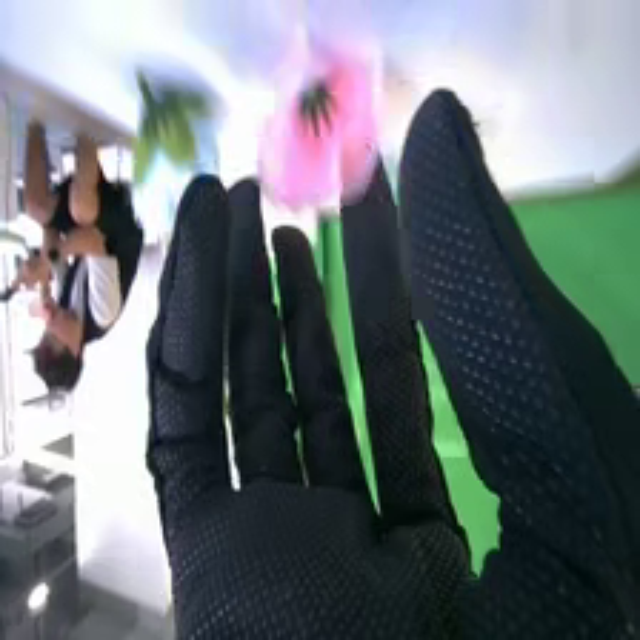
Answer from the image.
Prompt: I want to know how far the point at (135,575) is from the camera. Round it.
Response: 10 ft

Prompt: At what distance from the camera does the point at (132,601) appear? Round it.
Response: 10 ft

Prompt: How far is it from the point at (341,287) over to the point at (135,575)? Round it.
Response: 10 ft

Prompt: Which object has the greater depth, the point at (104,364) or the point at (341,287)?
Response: The point at (104,364)

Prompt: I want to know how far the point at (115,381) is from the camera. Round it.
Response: 10 ft

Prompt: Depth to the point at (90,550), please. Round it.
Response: 10 ft

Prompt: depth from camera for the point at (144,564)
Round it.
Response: 10 ft

